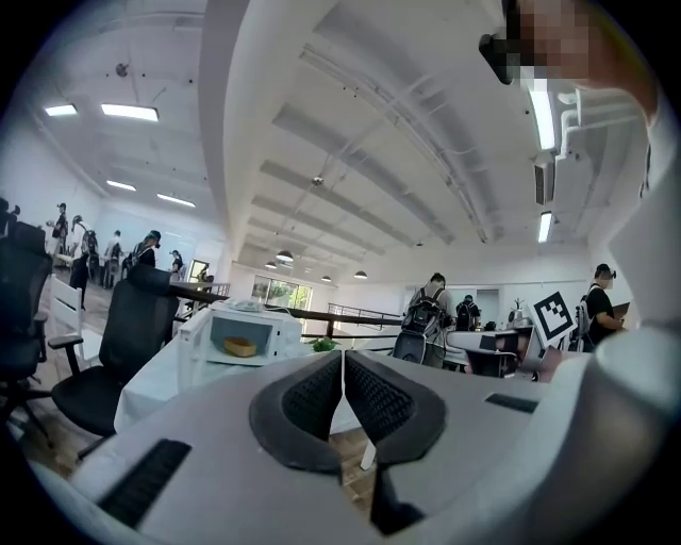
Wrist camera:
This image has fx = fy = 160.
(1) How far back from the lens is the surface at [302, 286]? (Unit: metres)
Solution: Its depth is about 6.658 metres.
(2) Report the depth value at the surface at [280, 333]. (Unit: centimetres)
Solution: Roughly 73.1 centimetres from the viewpoint.
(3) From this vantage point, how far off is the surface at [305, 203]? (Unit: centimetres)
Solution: Maybe 441.4 centimetres.
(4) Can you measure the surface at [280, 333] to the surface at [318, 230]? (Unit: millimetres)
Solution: Close to 5228 millimetres.
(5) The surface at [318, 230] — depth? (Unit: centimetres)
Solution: Roughly 561.5 centimetres.
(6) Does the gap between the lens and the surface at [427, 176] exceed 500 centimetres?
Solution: no
